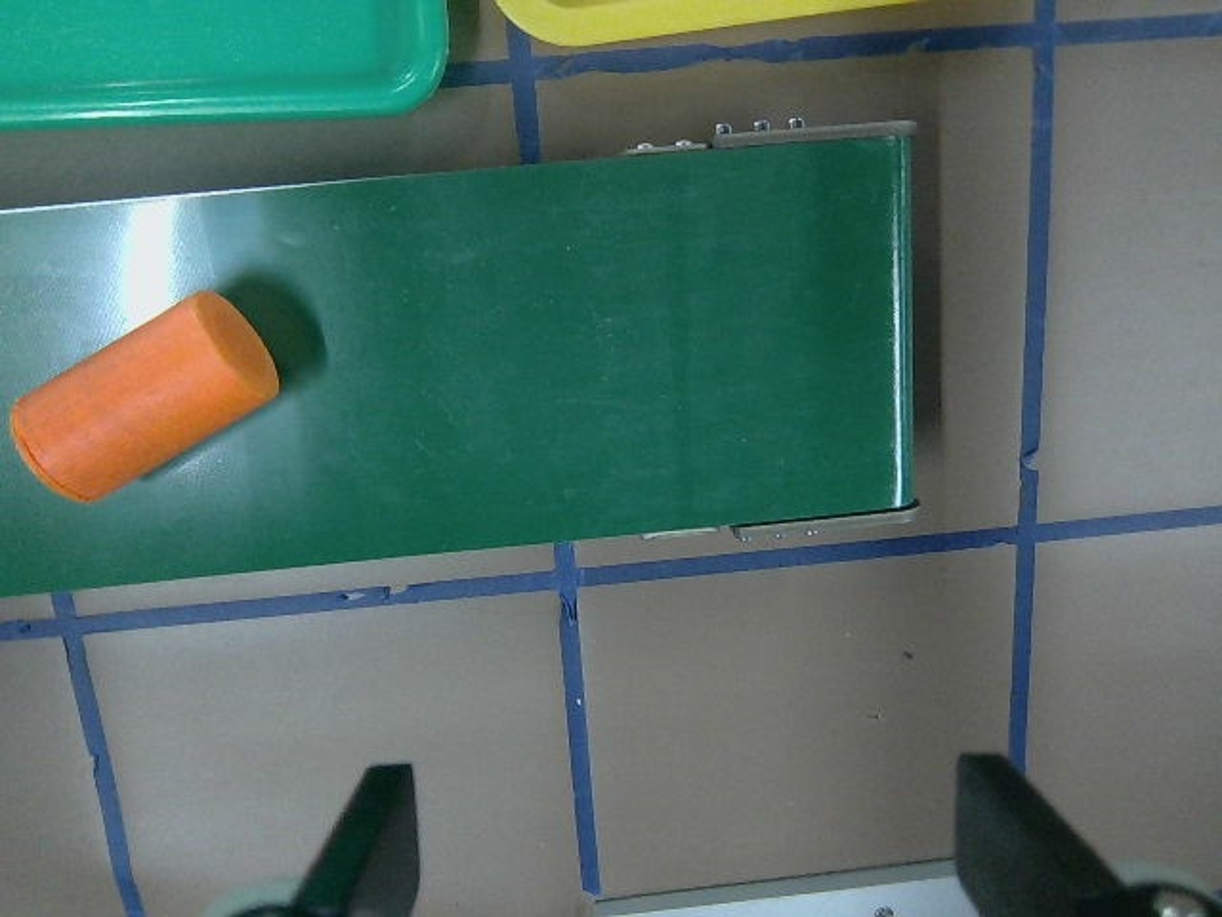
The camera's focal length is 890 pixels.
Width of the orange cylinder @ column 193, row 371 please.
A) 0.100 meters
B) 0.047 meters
B
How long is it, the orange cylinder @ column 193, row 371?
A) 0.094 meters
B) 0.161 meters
A
